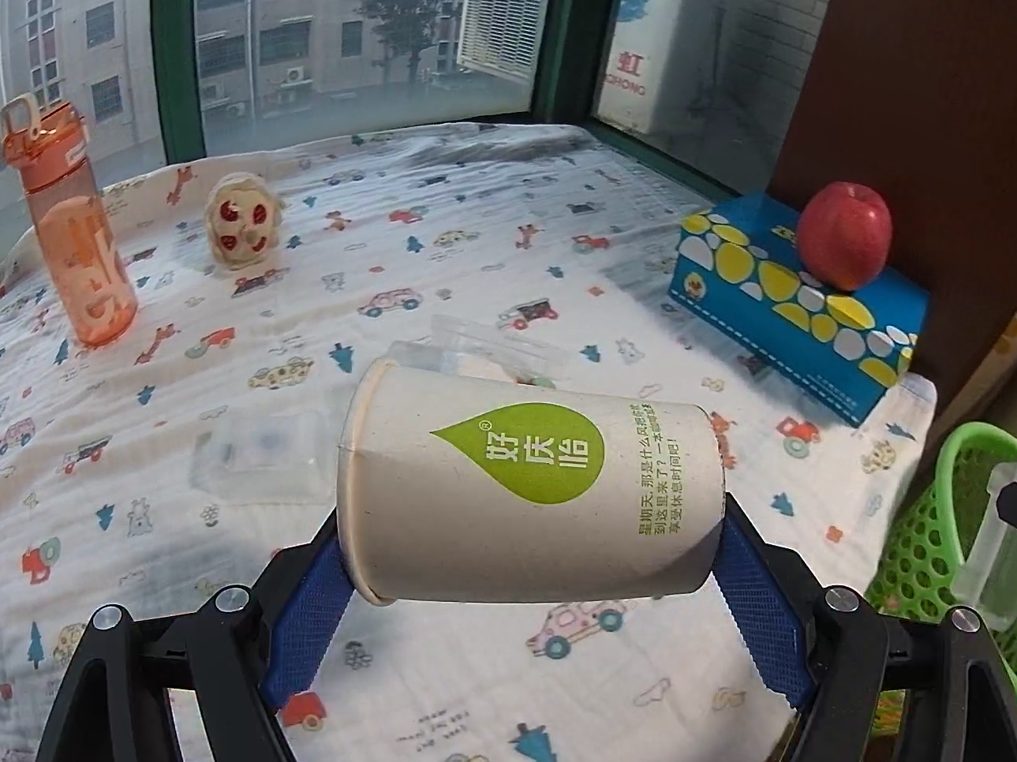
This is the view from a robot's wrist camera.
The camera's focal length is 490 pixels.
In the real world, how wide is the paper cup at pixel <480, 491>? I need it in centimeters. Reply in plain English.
The span of the paper cup at pixel <480, 491> from edge to edge is 5.0 cm.
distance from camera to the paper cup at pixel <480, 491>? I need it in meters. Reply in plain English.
The distance from the camera to the paper cup at pixel <480, 491> is 0.095 m.
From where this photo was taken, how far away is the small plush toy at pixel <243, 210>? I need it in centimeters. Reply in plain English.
The distance between the lens and the small plush toy at pixel <243, 210> is 36.1 cm.
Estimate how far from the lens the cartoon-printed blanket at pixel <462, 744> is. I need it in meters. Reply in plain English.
Relative to the camera, the cartoon-printed blanket at pixel <462, 744> sits at a depth of 0.174 m.
